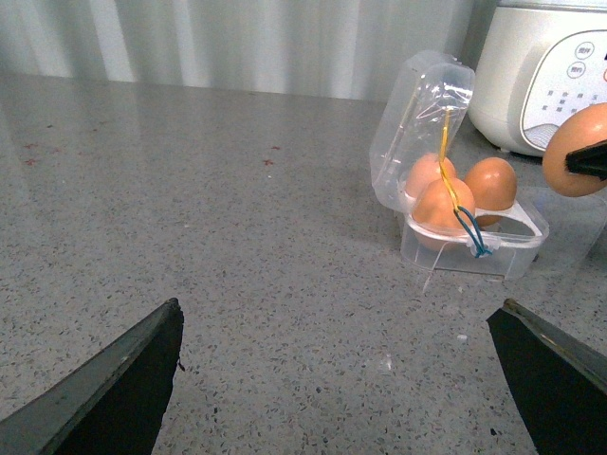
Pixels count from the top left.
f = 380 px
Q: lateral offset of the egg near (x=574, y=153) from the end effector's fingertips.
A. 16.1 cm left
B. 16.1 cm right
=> B.
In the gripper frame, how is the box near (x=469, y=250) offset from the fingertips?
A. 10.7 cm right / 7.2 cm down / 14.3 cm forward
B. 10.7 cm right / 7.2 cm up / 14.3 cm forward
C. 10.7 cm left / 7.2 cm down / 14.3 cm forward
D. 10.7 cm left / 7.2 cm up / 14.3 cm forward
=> A.
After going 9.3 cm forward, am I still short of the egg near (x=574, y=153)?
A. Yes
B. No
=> A.
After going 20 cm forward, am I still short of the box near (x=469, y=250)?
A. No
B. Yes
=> A.
